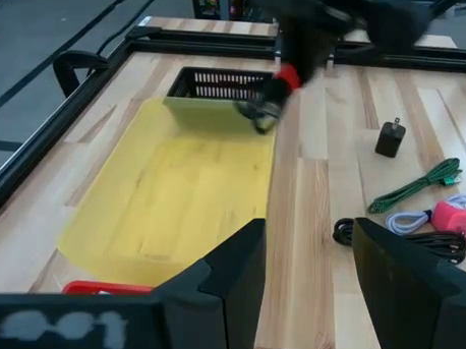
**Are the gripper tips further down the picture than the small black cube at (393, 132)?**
Yes.

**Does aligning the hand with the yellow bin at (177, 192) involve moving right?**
No.

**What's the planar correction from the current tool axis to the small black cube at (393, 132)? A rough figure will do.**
14 centimeters right; 5 centimeters down.

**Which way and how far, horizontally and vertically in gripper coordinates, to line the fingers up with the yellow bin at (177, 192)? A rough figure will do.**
15 centimeters left; 11 centimeters down.

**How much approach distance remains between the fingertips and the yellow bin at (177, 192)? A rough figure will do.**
30 centimeters.

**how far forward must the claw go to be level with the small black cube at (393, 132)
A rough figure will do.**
36 centimeters.

